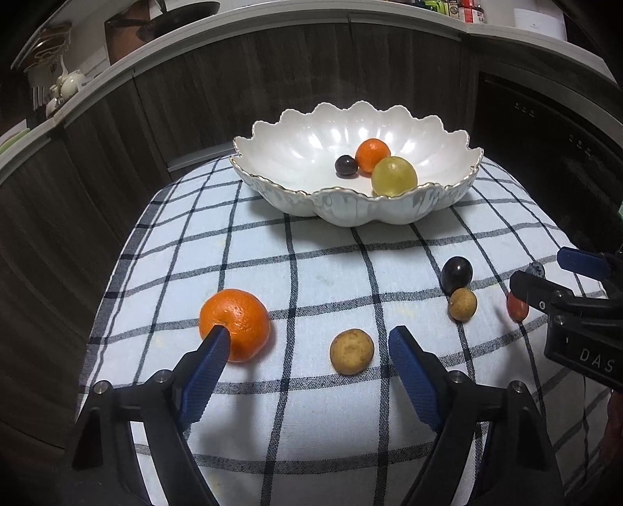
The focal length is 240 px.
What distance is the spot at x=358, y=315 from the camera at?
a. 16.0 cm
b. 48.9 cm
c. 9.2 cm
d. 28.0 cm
a. 16.0 cm
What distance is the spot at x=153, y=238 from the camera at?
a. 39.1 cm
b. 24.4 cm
b. 24.4 cm
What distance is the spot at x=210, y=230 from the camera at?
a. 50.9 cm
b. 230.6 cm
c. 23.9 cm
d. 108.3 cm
c. 23.9 cm
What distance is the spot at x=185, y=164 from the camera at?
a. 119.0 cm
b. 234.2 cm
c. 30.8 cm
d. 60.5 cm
d. 60.5 cm
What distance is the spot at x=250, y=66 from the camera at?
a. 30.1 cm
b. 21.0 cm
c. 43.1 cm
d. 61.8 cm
c. 43.1 cm
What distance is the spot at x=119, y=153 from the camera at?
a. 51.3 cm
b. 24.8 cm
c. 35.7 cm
a. 51.3 cm
